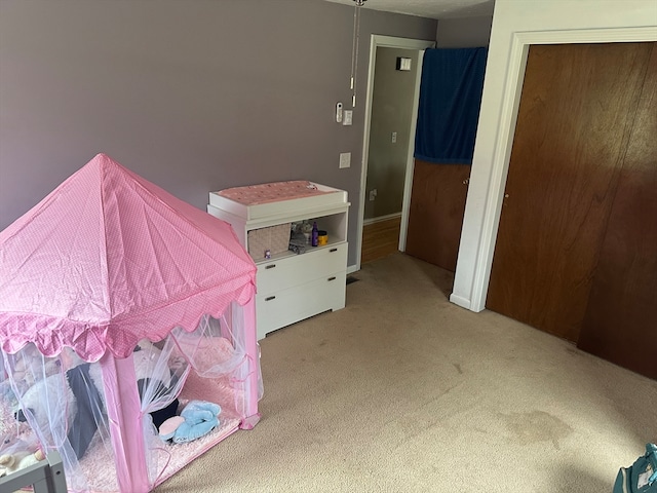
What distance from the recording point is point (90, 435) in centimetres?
197

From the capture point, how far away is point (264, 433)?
2.27 metres

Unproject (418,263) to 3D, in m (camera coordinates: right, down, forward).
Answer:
(0.87, 0.16, 4.53)

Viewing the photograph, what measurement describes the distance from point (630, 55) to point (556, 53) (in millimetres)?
404

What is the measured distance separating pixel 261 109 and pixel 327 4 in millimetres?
897

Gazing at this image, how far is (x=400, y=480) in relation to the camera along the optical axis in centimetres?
204

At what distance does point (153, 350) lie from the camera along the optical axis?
2.12m

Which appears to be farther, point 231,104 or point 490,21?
point 490,21

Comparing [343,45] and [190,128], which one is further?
[343,45]

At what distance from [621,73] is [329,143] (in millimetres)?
1943

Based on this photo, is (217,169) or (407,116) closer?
(217,169)

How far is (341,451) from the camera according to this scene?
2.18 m

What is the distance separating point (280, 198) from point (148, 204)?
1.27 m

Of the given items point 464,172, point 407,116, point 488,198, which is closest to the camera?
point 488,198

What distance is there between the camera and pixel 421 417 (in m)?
2.42

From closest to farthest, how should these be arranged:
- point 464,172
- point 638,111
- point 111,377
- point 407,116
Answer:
1. point 111,377
2. point 638,111
3. point 464,172
4. point 407,116

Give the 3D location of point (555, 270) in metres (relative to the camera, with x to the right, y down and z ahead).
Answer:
(1.55, 0.16, 3.18)

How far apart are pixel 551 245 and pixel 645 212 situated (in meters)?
0.60

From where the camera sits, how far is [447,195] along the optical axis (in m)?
4.27

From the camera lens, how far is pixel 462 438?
7.54 feet

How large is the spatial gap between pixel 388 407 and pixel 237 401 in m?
0.79

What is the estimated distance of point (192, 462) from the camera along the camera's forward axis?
2094mm

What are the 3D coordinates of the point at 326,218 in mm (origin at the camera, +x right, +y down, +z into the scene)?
(-12, -211, 3498)
